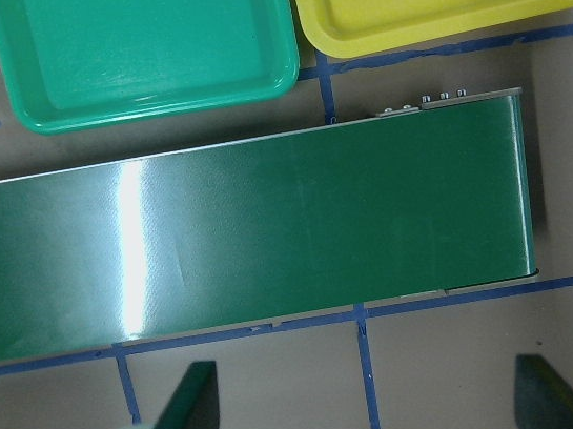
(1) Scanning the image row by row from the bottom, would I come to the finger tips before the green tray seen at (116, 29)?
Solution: Yes.
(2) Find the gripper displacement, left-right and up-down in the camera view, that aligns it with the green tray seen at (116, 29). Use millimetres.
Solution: 199 mm to the left; 170 mm up.
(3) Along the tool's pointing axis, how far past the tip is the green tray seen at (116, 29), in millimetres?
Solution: 291 mm.
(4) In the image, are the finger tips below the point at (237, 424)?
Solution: No.
